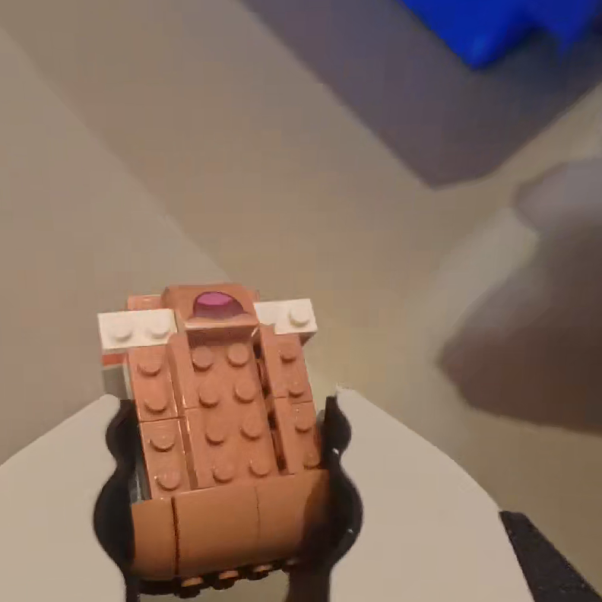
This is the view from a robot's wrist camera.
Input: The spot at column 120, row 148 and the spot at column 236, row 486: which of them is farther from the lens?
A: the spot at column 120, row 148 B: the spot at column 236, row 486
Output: A
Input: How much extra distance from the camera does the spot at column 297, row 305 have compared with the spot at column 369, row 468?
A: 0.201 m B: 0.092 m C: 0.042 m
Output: C
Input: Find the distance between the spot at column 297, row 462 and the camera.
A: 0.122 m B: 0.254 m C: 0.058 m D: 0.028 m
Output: A
